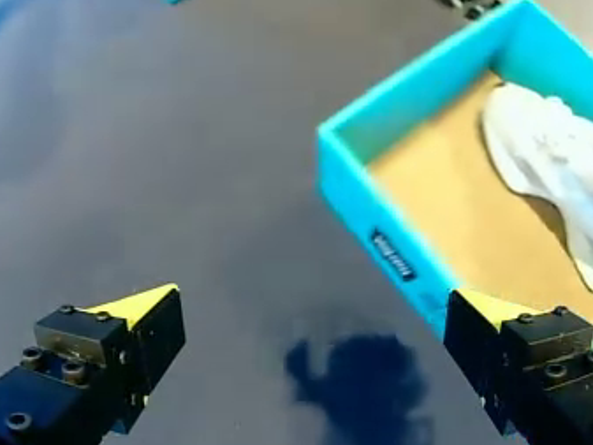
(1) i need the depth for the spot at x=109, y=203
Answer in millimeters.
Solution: 423 millimeters
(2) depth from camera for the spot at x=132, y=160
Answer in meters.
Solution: 0.435 meters
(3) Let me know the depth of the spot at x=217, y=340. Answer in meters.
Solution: 0.375 meters
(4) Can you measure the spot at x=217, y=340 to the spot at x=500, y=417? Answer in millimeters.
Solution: 335 millimeters
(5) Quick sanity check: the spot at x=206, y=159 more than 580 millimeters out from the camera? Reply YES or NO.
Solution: NO
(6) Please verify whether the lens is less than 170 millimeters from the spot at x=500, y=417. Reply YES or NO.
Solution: YES
